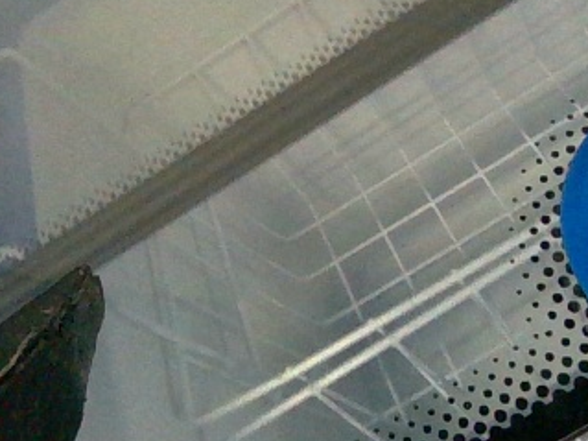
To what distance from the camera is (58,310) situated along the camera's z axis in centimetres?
9.0

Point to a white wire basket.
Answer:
[347,248]

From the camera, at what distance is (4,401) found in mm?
79

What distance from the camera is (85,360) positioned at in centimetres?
9.9

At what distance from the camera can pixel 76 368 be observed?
0.313 feet
